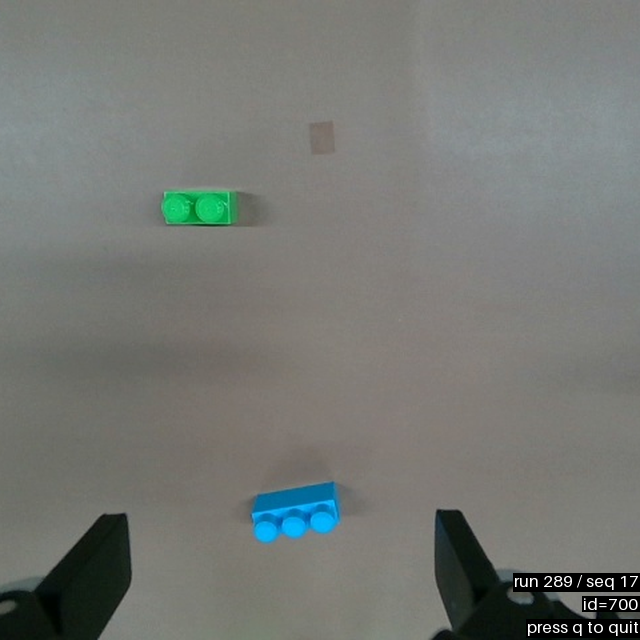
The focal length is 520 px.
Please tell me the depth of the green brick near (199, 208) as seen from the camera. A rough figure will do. about 19 inches
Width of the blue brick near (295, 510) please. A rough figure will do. about 2 inches
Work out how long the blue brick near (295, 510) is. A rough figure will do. about 4 inches
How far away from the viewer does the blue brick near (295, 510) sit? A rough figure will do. about 22 inches
